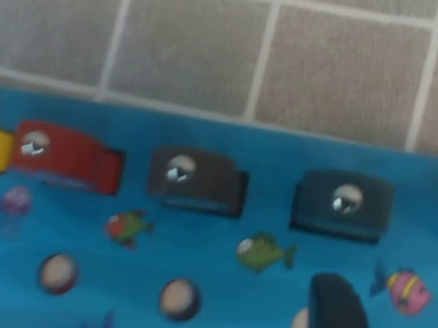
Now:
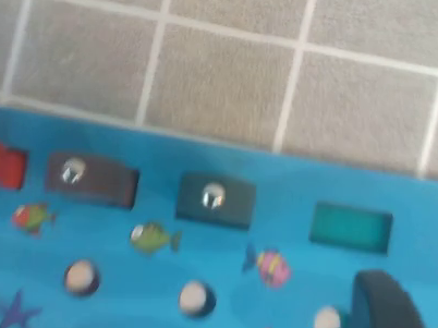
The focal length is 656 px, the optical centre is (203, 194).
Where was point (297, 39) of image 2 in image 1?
[435, 19]
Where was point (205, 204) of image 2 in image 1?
[335, 209]
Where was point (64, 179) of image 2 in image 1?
[170, 178]
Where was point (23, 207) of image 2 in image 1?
[116, 216]
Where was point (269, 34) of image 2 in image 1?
[403, 15]
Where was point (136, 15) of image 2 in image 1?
out of view
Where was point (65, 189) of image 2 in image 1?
[170, 191]
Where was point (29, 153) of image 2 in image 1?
[127, 153]
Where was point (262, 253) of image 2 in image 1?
[394, 273]
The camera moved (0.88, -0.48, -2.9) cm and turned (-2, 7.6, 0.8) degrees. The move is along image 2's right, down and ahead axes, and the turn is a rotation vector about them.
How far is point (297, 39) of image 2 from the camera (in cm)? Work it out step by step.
In image 1: (435, 19)
Lens distortion: small
Corrected for the turn = (435, 19) rotated by (2, -7.6, -0.8) degrees = (340, -1)
Parallax in x = 340 - 297 = 43 px
Pixels from centre = 340 - 203 = 137 px
Depth = (focal length * move right - pixels from centre * move ahead) / parallax = (656 * 0.88 - 137 * (-2.9)) / 43 = (577.28 - (-397.3)) / 43 = 974.58 / 43 = 22.7 cm
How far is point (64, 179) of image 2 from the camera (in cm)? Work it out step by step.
In image 1: (170, 178)
Lens distortion: small
Corrected for the turn = (170, 178) rotated by (2, -7.6, -0.8) degrees = (81, 156)
Parallax in y = 156 - 179 = -23 px
Pixels from centre = 156 - 194 = -38 px
Depth = (focal length * move down - pixels from centre * move ahead) / parallax = (656 * (-0.48) - (-38) * (-2.9)) / (-23) = (-314.88 - 110.2) / (-23) = -425.08 / (-23) = 18.5 cm
